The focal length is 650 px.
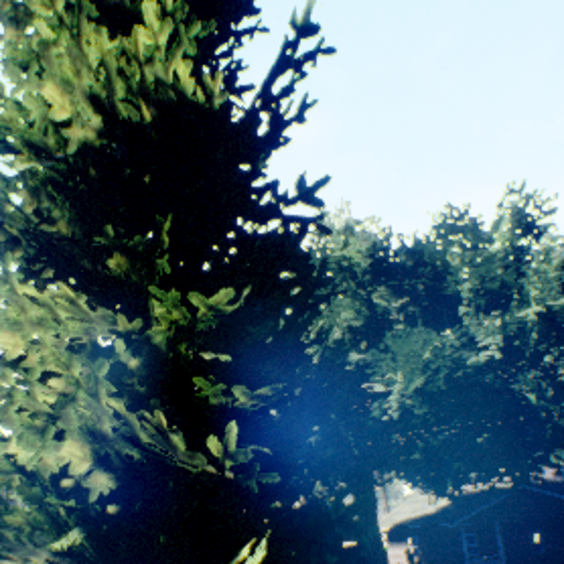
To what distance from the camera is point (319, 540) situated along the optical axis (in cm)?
743

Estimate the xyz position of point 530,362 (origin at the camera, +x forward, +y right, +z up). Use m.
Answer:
(38.36, 13.55, -4.83)

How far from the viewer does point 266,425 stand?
298 inches

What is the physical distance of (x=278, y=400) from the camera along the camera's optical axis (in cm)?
743

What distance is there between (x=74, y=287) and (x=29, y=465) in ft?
10.3

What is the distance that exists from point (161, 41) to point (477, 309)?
3336 centimetres

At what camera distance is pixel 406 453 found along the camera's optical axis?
38.1m

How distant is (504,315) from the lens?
3746 cm

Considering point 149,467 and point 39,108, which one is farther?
point 39,108

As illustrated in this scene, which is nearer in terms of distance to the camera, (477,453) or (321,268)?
(321,268)

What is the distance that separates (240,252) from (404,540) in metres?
50.1

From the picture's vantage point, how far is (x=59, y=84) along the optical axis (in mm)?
7630

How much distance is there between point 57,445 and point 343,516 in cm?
345

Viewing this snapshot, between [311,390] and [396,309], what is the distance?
30.7 m

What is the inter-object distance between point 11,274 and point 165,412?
2.35 meters

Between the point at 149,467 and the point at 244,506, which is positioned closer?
the point at 149,467

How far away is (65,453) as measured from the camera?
629 cm

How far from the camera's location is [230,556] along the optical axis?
7179 millimetres

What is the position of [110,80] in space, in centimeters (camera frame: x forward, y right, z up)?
(777, -203, 226)

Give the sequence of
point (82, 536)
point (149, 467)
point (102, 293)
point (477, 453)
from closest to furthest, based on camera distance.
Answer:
1. point (82, 536)
2. point (149, 467)
3. point (102, 293)
4. point (477, 453)

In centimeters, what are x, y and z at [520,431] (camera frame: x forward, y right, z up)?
(3427, 1188, -785)

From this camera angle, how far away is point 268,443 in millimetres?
8289

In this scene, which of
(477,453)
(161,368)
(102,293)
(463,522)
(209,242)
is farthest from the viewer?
(463,522)
